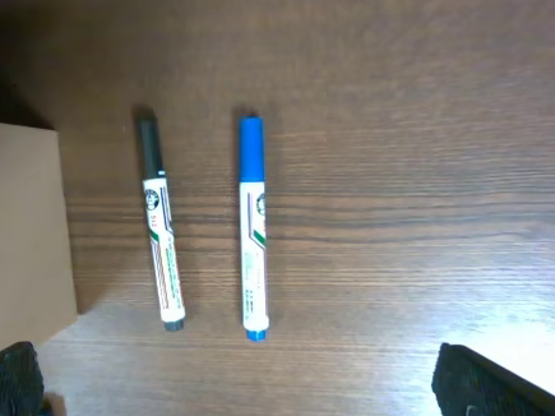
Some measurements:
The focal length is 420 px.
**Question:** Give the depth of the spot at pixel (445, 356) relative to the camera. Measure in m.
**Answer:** 0.09 metres

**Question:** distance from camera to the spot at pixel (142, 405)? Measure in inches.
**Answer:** 11 inches

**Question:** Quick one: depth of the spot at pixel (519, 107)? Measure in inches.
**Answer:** 10 inches

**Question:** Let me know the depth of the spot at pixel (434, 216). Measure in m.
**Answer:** 0.26 metres

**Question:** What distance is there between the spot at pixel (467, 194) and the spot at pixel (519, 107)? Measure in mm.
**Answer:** 56 millimetres

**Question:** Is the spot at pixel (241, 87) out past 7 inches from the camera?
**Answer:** Yes

